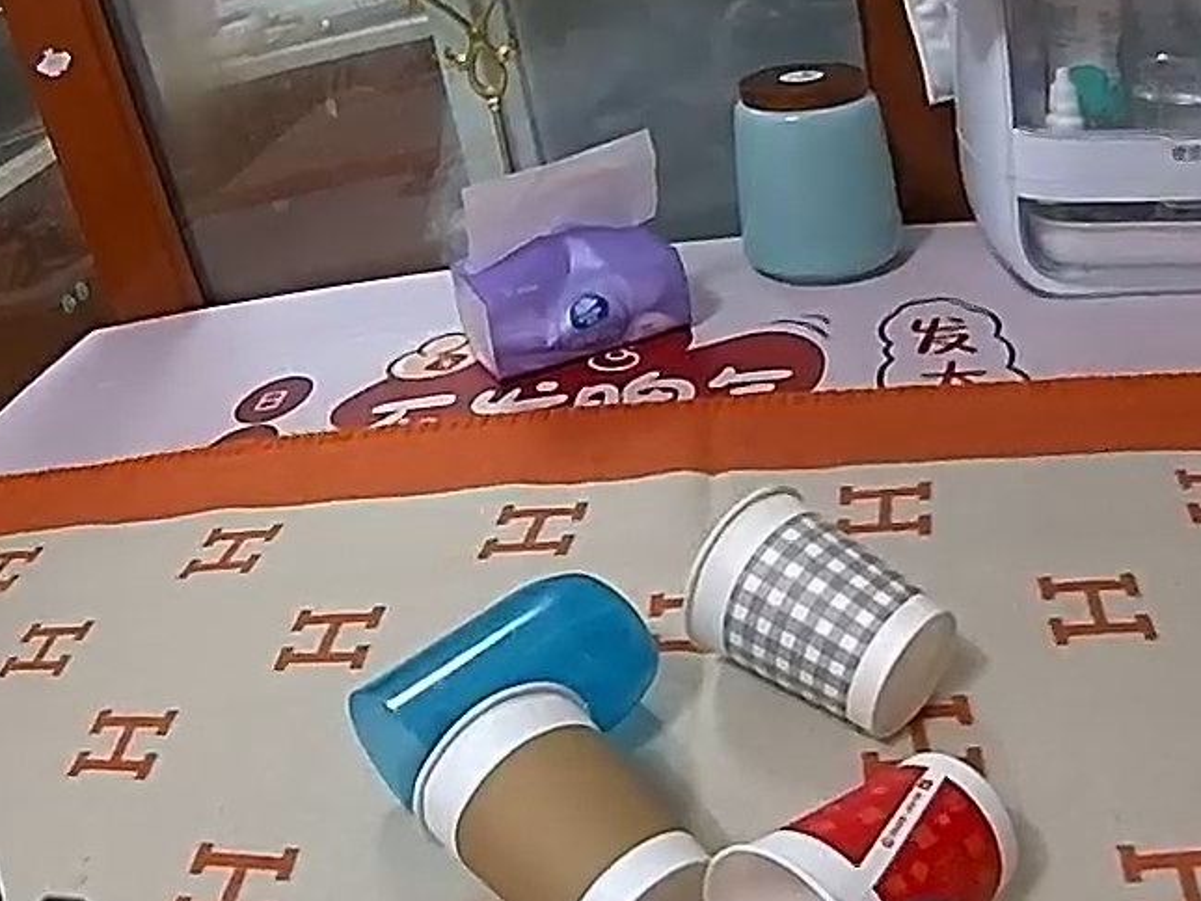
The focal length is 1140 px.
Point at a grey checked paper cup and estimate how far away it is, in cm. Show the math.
Position in the image: (794, 604)
Edges: (707, 536), (924, 704)
Span in pixels = sqrt((924 - 707)^2 + (704 - 536)^2) = 274 px
Real span: about 10.2 cm
Depth = focal length * real span / span in pixels = 1140 * 10.2 / 274 = 42.4 cm
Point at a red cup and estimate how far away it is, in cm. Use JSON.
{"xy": [805, 898], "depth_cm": 30.5}
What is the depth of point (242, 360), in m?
0.849
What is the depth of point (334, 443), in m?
0.694
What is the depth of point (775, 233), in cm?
72.9
